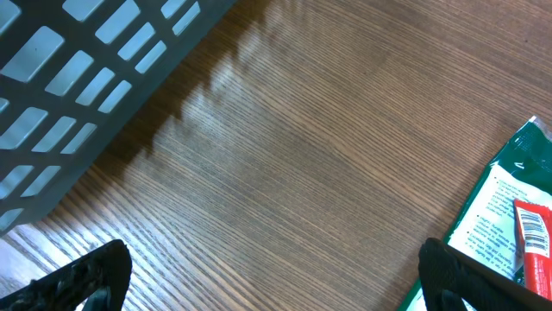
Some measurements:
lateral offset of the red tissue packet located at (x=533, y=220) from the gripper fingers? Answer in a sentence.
Lining my fingers up with the red tissue packet located at (x=533, y=220) takes a sideways move of 7.2 inches to the right.

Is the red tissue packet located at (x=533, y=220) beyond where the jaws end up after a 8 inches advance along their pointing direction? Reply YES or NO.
NO

